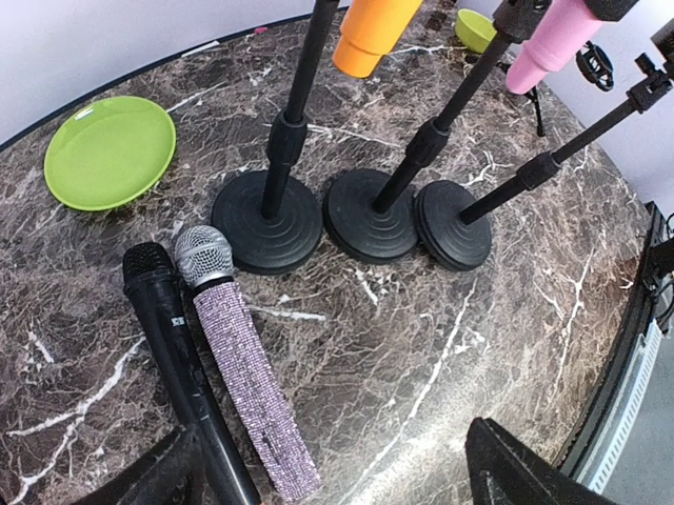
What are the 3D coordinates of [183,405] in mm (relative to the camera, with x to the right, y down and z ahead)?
(-109, 114, 241)

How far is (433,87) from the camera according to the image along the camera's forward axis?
50.9 cm

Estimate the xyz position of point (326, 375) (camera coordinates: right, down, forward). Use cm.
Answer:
(-0.1, 10.8, 31.1)

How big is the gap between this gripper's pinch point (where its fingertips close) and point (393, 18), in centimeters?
18.6

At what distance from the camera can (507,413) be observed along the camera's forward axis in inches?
13.25

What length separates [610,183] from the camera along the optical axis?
1.884 ft

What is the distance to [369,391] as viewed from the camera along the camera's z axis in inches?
12.36

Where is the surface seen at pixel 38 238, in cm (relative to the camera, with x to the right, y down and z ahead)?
(-29.1, -1.6, 28.2)

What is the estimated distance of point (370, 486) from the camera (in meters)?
0.28

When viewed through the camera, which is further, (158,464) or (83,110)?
(83,110)

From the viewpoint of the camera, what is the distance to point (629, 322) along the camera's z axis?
17.49 inches

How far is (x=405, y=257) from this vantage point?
0.38 metres

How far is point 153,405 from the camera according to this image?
26.2 centimetres

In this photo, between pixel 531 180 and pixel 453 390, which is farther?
pixel 453 390

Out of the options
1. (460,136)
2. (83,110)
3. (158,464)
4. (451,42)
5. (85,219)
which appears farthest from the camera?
(451,42)

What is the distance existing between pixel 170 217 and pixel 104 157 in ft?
0.35

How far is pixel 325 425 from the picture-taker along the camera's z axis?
11.54 inches

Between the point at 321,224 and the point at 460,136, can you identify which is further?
the point at 460,136

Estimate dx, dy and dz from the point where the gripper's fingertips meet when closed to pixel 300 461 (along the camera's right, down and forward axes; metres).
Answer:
(-0.024, 0.105, 0.154)

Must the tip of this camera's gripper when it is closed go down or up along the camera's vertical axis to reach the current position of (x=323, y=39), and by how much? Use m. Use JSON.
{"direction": "up", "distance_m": 0.162}

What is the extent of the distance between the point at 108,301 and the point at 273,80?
0.33 metres

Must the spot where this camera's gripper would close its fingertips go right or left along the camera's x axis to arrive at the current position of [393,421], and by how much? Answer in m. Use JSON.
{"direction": "right", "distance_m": 0.058}

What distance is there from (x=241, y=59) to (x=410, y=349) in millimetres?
419

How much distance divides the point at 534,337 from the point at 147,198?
1.514 ft

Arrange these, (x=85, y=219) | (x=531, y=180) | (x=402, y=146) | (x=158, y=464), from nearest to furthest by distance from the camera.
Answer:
1. (x=158, y=464)
2. (x=531, y=180)
3. (x=85, y=219)
4. (x=402, y=146)

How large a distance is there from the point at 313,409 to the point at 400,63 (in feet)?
1.66

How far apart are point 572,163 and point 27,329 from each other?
0.82m
